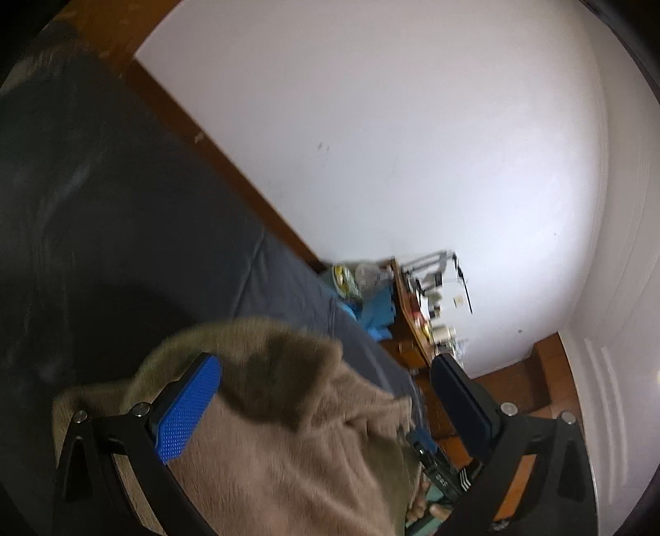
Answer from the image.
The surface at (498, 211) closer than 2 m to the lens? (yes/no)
yes
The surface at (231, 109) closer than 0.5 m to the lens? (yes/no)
no
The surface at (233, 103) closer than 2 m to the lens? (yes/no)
yes
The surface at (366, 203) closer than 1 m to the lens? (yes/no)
no
